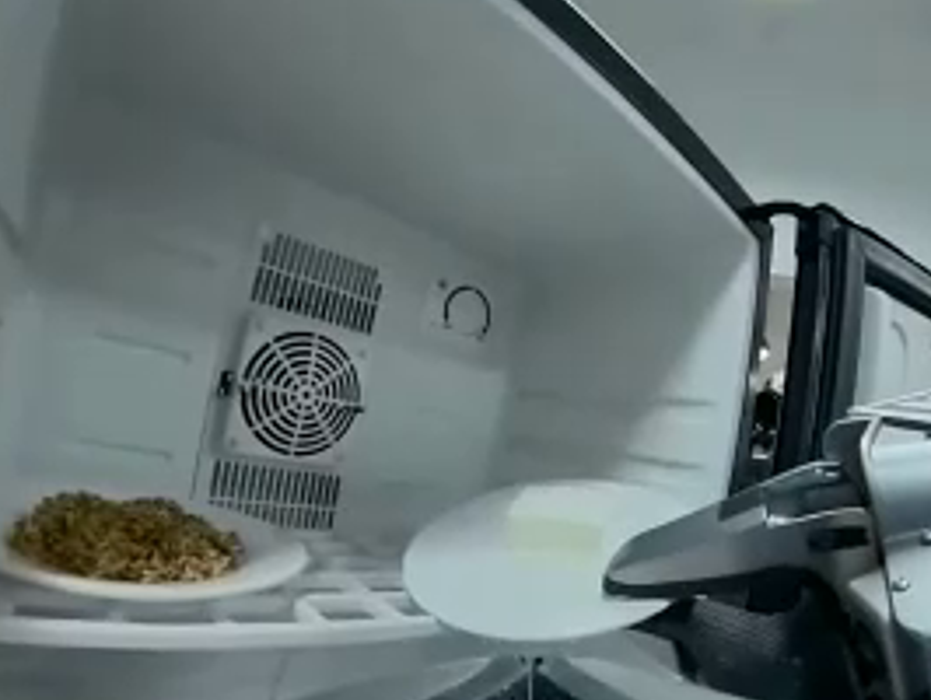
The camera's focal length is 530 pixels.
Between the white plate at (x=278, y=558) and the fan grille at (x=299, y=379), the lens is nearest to the white plate.
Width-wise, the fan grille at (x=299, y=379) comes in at 7.7 cm.
